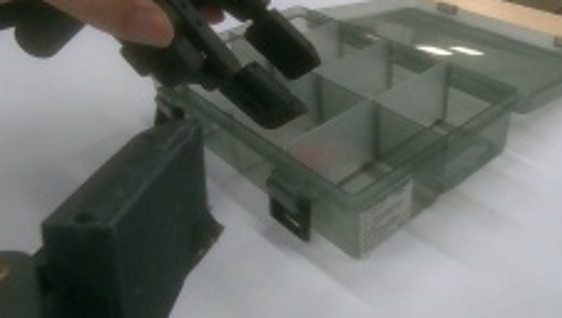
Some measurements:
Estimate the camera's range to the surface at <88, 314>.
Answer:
Along the camera's viewing axis, the surface at <88, 314> is 2.8 inches out.
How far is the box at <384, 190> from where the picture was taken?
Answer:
The distance from the camera to the box at <384, 190> comes out to 9.4 inches.
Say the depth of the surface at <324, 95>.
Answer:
The distance from the camera to the surface at <324, 95> comes out to 12.6 inches.
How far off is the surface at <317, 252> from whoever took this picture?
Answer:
Looking through the camera, the surface at <317, 252> is about 10.4 inches away.
